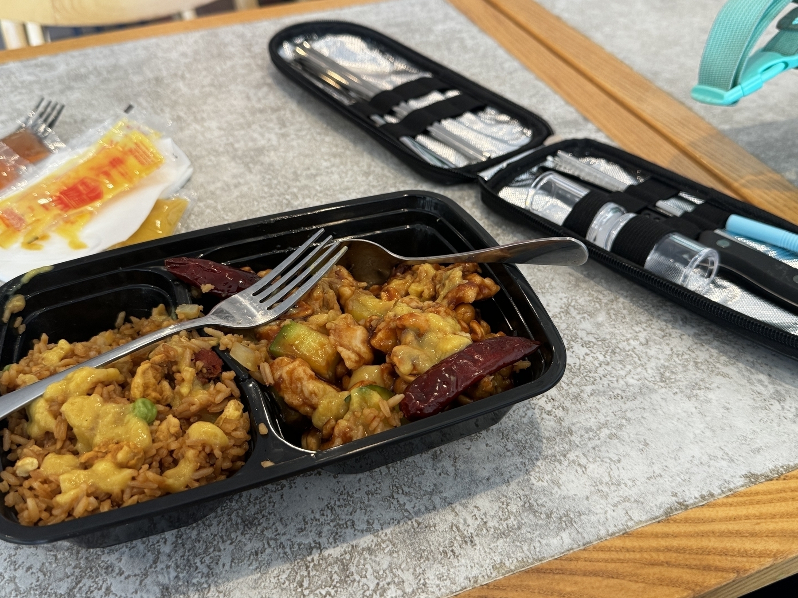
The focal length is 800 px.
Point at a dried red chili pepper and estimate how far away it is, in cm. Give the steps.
Pixel: (461, 373)
Edges: (400, 406), (526, 338)
Apparent size = √((526 − 400)² + (406 − 338)²) = 143 px
True size ≈ 6.0 cm
Distance from the camera = focal length × true size / apparent size = 800 × 6.0 / 143 = 33.6 cm
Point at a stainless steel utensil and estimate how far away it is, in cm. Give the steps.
Pixel: (519, 251)
Edges: (340, 263), (586, 249)
Apparent size = √((586 − 340)² + (263 − 249)²) = 246 px
True size ≈ 12.1 cm
Distance from the camera = focal length × true size / apparent size = 800 × 12.1 / 246 = 39.3 cm
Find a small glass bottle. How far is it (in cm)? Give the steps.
Pixel: (614, 220)
Edges: (532, 187), (714, 276)
Apparent size = √((714 − 532)² + (276 − 187)²) = 203 px
True size ≈ 11.6 cm
Distance from the camera = focal length × true size / apparent size = 800 × 11.6 / 203 = 45.7 cm
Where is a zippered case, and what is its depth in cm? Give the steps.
Pixel: (403, 93)
Edges: (271, 38), (537, 146)
Apparent size = √((537 − 271)² + (146 − 38)²) = 287 px
True size ≈ 20.6 cm
Distance from the camera = focal length × true size / apparent size = 800 × 20.6 / 287 = 57.4 cm
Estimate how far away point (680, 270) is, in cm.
43.4
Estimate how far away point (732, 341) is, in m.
0.428
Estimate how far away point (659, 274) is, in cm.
44.0
